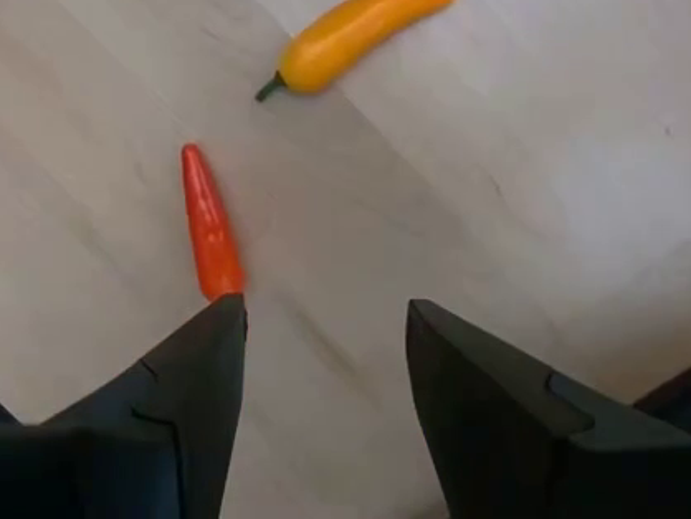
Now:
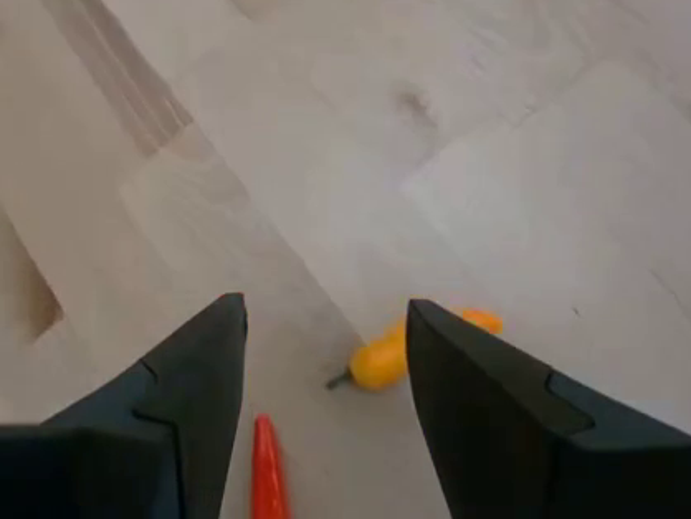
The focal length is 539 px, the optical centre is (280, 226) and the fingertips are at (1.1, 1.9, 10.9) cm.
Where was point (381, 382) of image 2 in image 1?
[316, 80]
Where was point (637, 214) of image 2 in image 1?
out of view
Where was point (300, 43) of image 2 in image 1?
out of view
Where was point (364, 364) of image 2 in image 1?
[293, 62]
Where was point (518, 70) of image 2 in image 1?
out of view
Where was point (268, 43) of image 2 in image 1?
out of view
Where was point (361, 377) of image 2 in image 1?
[291, 79]
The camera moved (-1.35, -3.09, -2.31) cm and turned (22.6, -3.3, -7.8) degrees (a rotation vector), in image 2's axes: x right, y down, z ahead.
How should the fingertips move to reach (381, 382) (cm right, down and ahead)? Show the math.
Match in image 1: (316, 80)
Lens distortion: small
With the camera's turn undone = (316, 80) rotated by (-22.6, 3.3, 7.8) degrees = (351, 304)
Disparity in y = 304 - 382 = -78 px
Pixels from centre = 304 - 226 = 78 px
Depth = (focal length * move down - pixels from centre * move ahead) / disparity = (539 * (-3.09) - 78 * (-2.31)) / (-78) = (-1665.51 - (-180.18)) / (-78) = -1485.33 / (-78) = 19.0 cm
Right of the camera = (x - centre x) * depth / focal length = (381 - 280) * 19.0 / 539 = 3.6 cm
Down from the camera = (y - centre y) * depth / focal length = (382 - 226) * 19.0 / 539 = 5.5 cm
From the fingertips = (right, down, depth) - fingertips = (3.6, 5.5, 19.0) - (1.1, 1.9, 10.9) = (2.5, 3.6, 8.1) cm
Would closing now pinch that exact spot? no
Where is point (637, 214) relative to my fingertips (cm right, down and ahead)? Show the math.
Match in image 1: out of view, so can't triangulate
Estimated depth ~ 18.7 cm
Right of the camera = (x - centre x) * depth / focal length = (637 - 280) * 18.7 / 539 = 12.4 cm
Down from the camera = (y - centre y) * depth / focal length = (214 - 226) * 18.7 / 539 = -0.4 cm
From the fingertips = (right, down, depth) - fingertips = (12.4, -0.4, 18.7) - (1.1, 1.9, 10.9) = (11.3, -2.3, 7.8) cm
Would closing now pinch that exact spot? no
